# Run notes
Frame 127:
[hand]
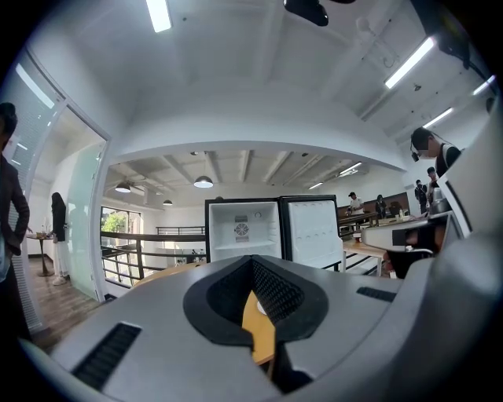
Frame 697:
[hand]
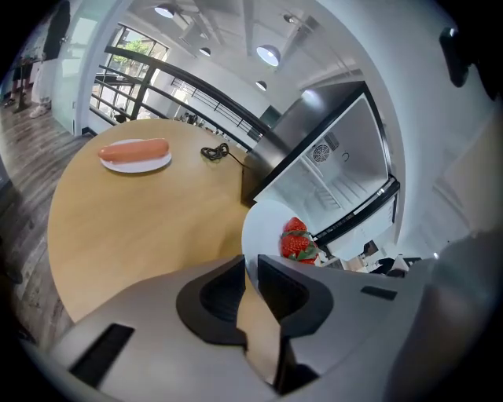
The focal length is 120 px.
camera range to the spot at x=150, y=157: 219 mm.
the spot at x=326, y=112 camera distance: 210 mm.
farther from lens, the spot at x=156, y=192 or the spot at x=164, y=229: The spot at x=156, y=192.
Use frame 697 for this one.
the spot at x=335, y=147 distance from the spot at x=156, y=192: 655 mm.
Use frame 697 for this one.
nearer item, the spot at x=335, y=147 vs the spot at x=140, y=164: The spot at x=140, y=164.
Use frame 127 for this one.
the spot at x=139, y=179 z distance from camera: 3638 mm.
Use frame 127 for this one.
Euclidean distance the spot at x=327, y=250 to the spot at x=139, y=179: 5754 mm.
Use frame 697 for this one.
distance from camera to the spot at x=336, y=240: 441 mm.
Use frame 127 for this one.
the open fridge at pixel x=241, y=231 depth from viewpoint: 773 mm.
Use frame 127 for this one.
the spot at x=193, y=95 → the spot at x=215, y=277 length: 2482 mm.
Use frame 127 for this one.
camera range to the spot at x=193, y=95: 1521 mm.
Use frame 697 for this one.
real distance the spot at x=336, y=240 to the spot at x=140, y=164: 719 mm.
